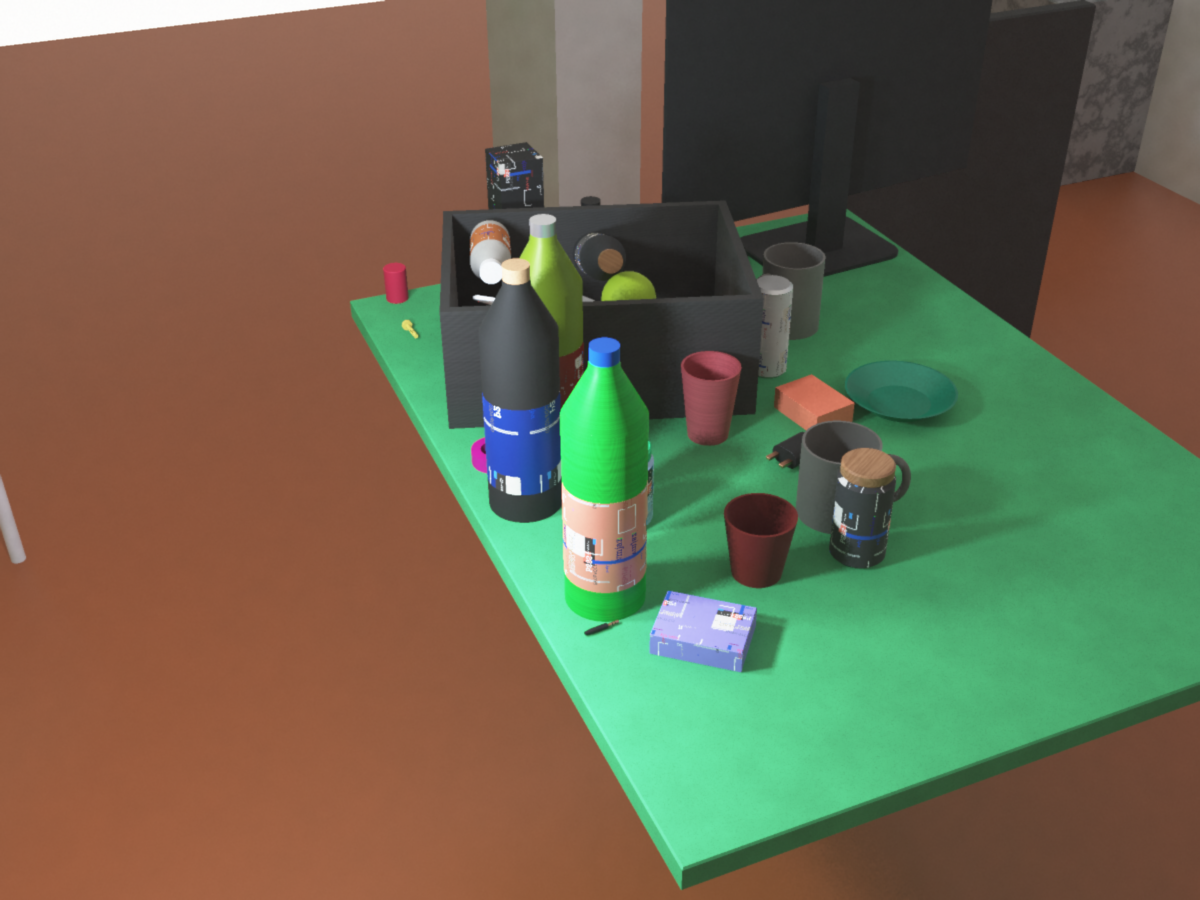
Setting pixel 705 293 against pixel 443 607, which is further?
pixel 443 607

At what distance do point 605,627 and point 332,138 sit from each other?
3.480 m

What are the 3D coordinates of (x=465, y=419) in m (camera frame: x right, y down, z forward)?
(-0.173, -0.039, 1.733)

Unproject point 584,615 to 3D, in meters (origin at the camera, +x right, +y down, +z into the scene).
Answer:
(-0.016, 0.176, 1.431)

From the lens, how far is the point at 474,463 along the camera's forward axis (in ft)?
5.450

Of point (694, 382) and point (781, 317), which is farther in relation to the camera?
point (781, 317)

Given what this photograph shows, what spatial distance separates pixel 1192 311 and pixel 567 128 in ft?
5.648

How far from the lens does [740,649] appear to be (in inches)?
53.22

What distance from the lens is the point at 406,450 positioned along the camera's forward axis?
2.981 metres

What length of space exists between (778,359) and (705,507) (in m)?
0.317

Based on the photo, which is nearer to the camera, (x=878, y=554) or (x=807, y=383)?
(x=878, y=554)

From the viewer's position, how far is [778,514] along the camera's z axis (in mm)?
1482

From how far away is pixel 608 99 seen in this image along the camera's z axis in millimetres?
3706

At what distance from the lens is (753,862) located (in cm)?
119.9

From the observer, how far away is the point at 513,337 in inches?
56.72

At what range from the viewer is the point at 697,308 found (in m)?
1.670

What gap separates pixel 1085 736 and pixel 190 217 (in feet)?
10.930
